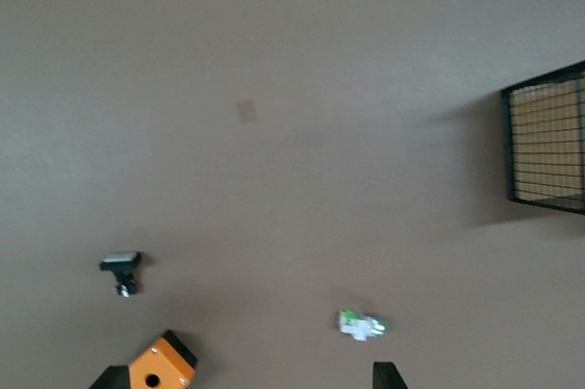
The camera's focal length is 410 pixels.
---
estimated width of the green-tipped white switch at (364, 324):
3.7 cm
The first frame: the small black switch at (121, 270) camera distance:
57.3 cm
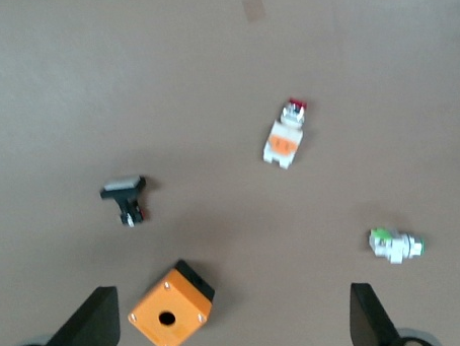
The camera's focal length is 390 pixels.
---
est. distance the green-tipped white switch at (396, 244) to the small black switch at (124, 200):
34.7 cm
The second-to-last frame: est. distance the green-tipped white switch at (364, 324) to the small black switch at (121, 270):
35.0 cm
